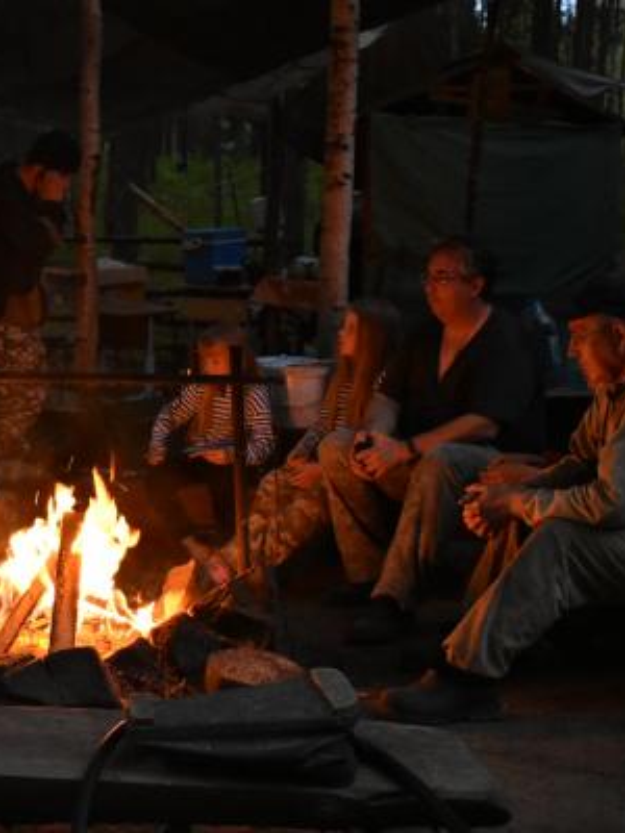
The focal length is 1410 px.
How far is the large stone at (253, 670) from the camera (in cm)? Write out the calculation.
Edges: (203, 678), (302, 667)
Actual size ≈ 36.3 cm
Size in the image = √((302 - 203)² + (678 - 667)²) = 100 px
Distance from the camera = focal length · actual size / size in the image = 1410 · 36.3 / 100 = 511.8 cm
